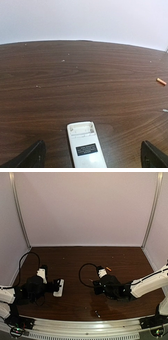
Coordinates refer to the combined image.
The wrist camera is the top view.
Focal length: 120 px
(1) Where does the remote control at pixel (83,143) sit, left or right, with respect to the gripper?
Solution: Left.
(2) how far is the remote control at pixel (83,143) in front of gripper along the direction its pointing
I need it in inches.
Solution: Around 2.9 in.
